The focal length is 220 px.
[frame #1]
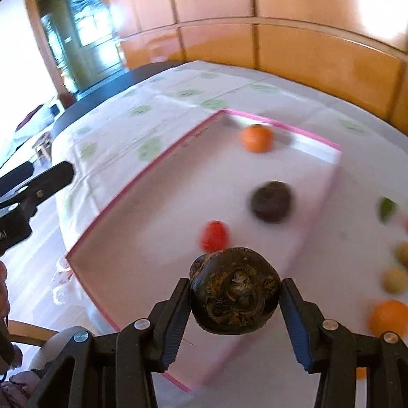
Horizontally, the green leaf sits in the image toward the right.
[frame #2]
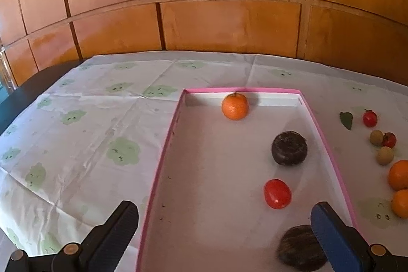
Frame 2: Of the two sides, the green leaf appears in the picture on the right.
